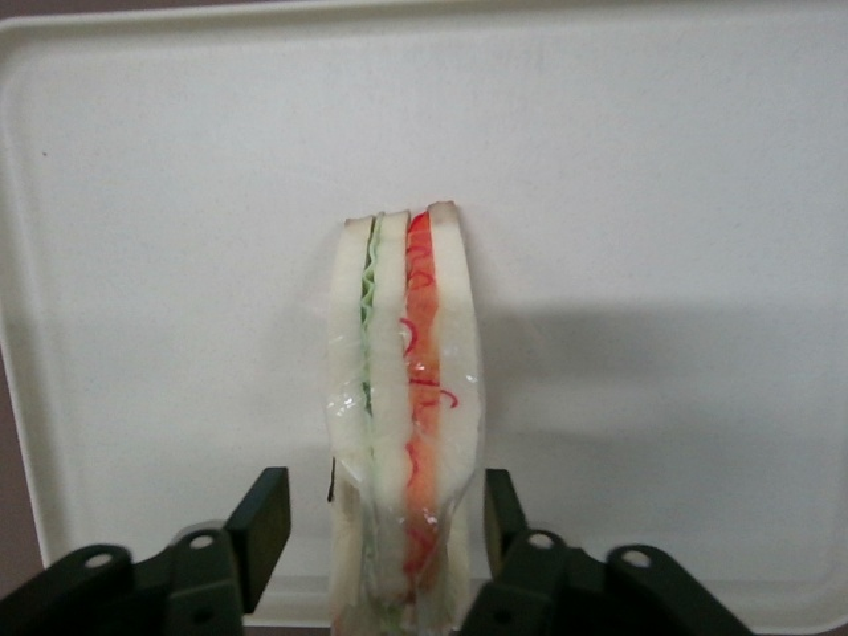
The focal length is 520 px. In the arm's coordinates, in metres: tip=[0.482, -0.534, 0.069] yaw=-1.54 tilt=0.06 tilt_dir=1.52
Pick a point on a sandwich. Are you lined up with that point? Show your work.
Sandwich: pixel (404, 398)
Going straight down, the gripper lands at: (389, 489)
Error right in the image ~ 0.006 m
Error up in the image ~ 0.033 m
Image right, in the arm's axes = (cos(yaw), sin(yaw)) = (cos(-1.54), sin(-1.54)) = (0.031, -1.000)
Image up, in the arm's axes = (-sin(yaw), cos(yaw)) = (1.000, 0.031)
Move = error right * image right + error up * image up = 0.006 * (0.031, -1.000) + 0.033 * (1.000, 0.031) = (0.033, -0.005) m
Goal = tip + move = (0.482, -0.534) + (0.033, -0.005) = (0.515, -0.539) m
Length of the move = sqrt(0.033**2 + (-0.005)**2) = 0.033 m
Lined up (within 0.02 m)? 0.033 >= 0.02, so no
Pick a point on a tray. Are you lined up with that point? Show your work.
Tray: pixel (636, 198)
Going straight down, the gripper lands at: (389, 489)
Error right in the image ~ 0.092 m
Error up in the image ~ 0.094 m
Image right, in the arm's axes = (cos(yaw), sin(yaw)) = (cos(-1.54), sin(-1.54)) = (0.031, -1.000)
Image up, in the arm's axes = (-sin(yaw), cos(yaw)) = (1.000, 0.031)
Move = error right * image right + error up * image up = 0.092 * (0.031, -1.000) + 0.094 * (1.000, 0.031) = (0.097, -0.089) m
Goal = tip + move = (0.482, -0.534) + (0.097, -0.089) = (0.579, -0.623) m
Length of the move = sqrt(0.097**2 + (-0.089)**2) = 0.132 m
Lined up (within 0.02 m)? 0.132 >= 0.02, so no
